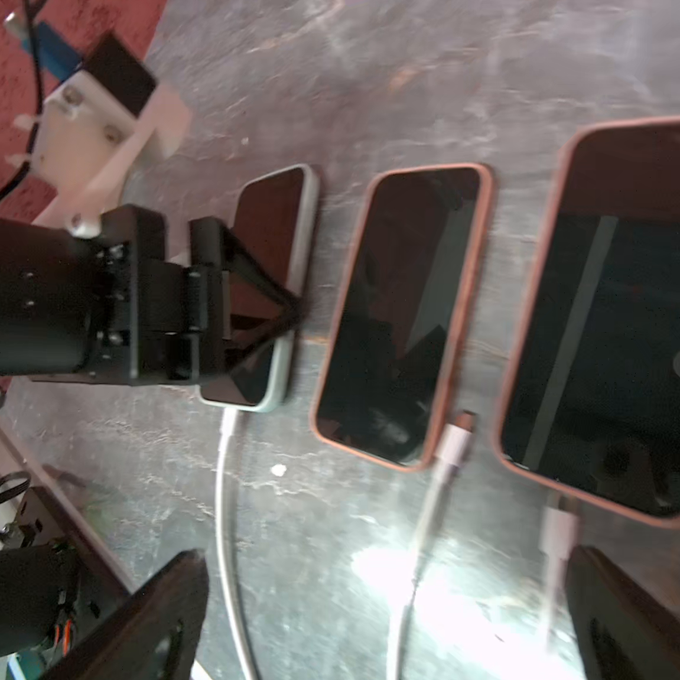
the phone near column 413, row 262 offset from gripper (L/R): Right 1.6 cm.
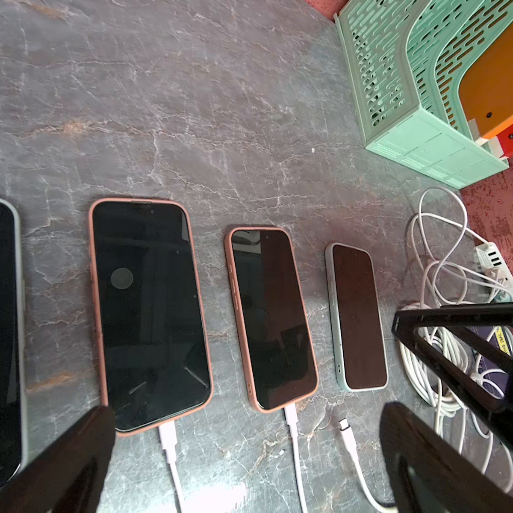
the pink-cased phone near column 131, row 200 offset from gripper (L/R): Left 8.8 cm.
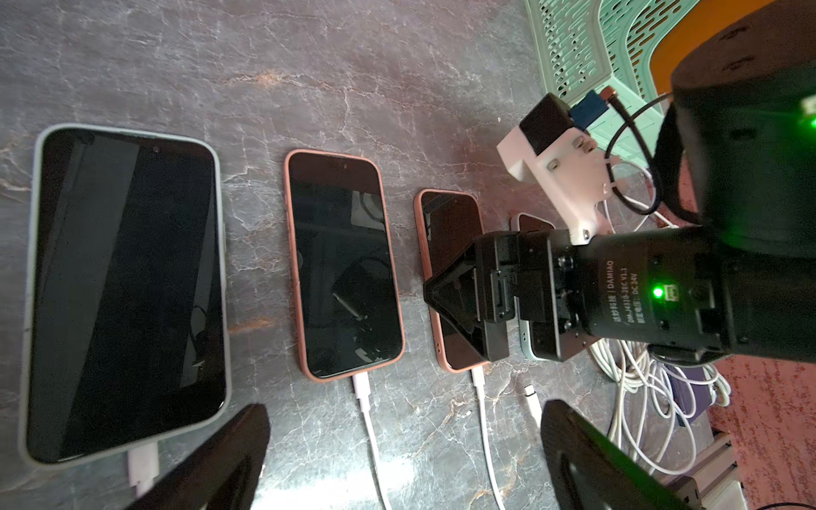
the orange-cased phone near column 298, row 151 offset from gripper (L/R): Left 7.6 cm.
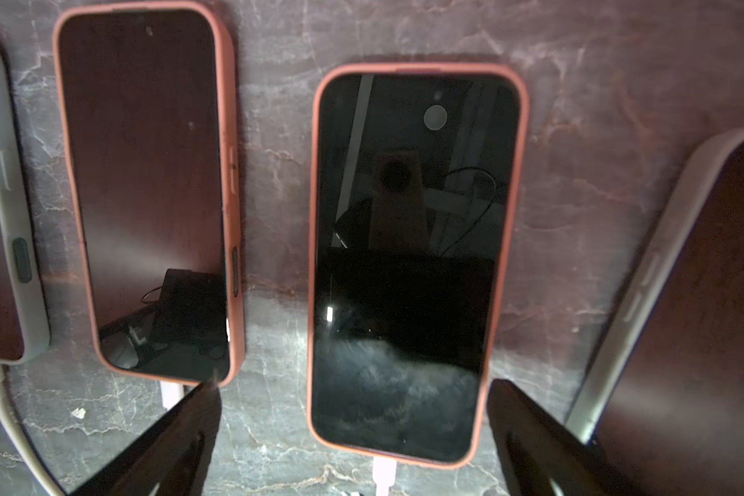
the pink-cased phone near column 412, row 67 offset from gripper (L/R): Right 2.1 cm.
